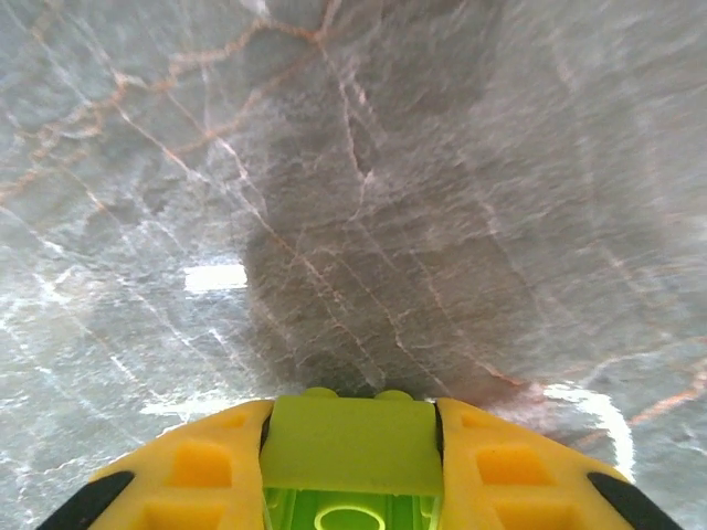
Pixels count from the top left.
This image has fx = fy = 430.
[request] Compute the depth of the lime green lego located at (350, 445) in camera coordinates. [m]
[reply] 0.076 meters
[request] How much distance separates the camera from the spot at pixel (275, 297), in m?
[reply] 0.088 meters
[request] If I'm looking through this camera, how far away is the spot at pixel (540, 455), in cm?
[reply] 6.7 centimeters
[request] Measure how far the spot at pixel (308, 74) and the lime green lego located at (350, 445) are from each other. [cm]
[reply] 6.3 centimeters
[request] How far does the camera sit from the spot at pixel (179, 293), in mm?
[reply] 89 millimeters
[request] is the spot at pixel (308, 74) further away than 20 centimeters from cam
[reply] nope
